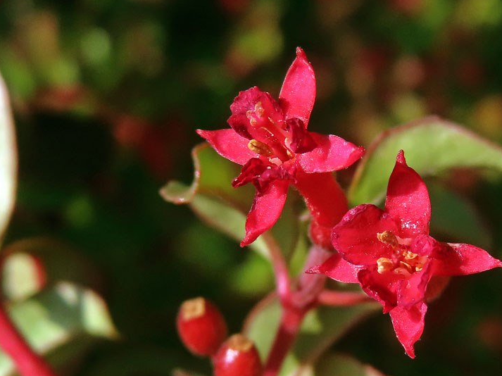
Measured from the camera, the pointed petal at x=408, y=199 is 8 centimetres away.
